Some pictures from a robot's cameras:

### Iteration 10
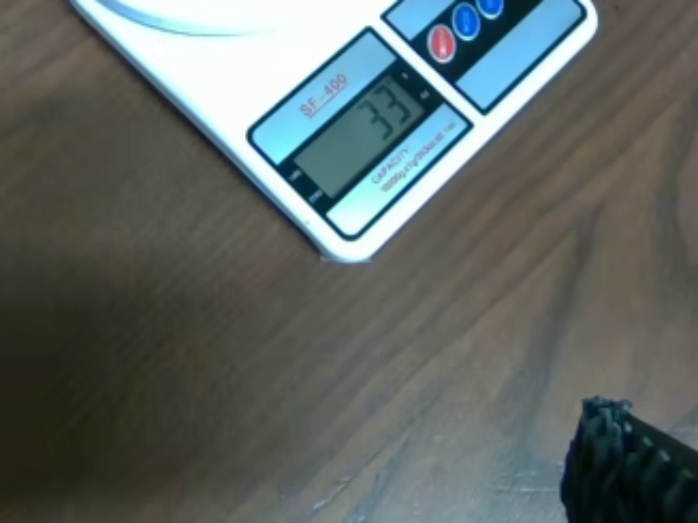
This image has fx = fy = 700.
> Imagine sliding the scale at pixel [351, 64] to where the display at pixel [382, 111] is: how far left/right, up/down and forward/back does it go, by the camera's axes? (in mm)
11 mm right / 18 mm down / 4 mm back

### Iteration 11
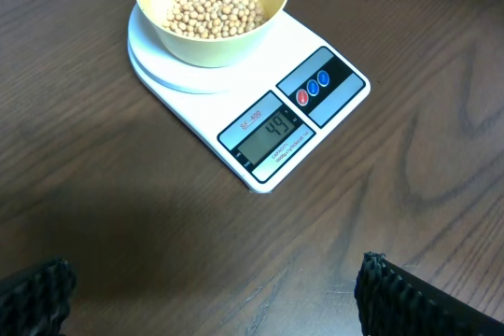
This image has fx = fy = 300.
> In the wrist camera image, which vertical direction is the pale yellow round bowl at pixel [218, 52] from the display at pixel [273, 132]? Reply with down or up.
up
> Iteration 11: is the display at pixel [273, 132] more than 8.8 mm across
yes
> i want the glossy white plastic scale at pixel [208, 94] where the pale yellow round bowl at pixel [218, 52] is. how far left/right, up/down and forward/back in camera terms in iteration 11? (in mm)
9 mm right / 22 mm up / 36 mm back
